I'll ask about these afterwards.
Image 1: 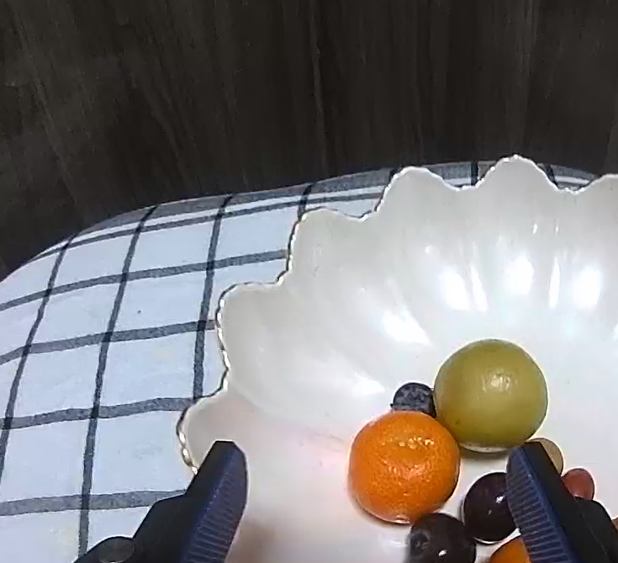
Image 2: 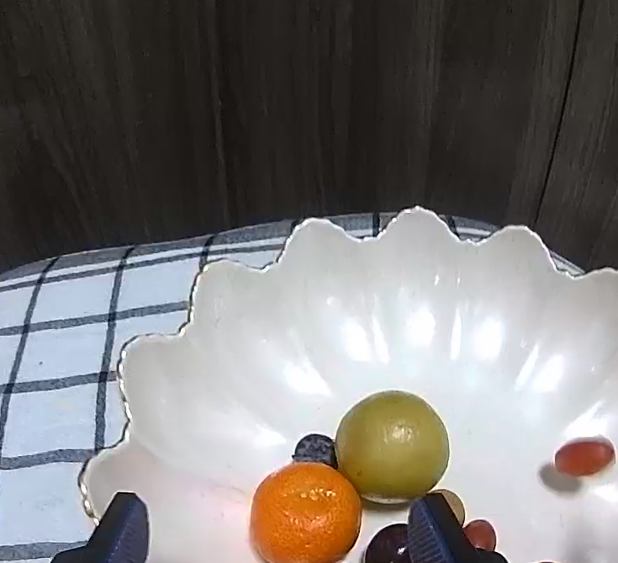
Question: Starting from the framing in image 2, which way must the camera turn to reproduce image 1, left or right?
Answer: left

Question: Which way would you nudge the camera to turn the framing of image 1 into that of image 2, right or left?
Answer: right

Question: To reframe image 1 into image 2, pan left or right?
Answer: right

